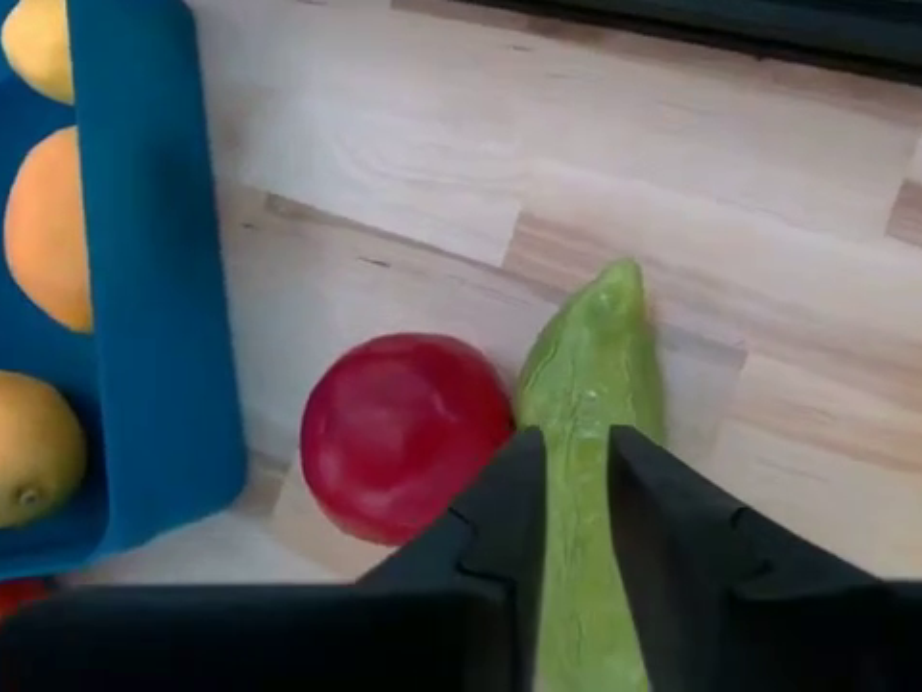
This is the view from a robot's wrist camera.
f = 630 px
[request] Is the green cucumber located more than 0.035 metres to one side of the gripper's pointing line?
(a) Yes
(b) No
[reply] b
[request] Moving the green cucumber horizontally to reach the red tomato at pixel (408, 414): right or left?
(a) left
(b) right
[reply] a
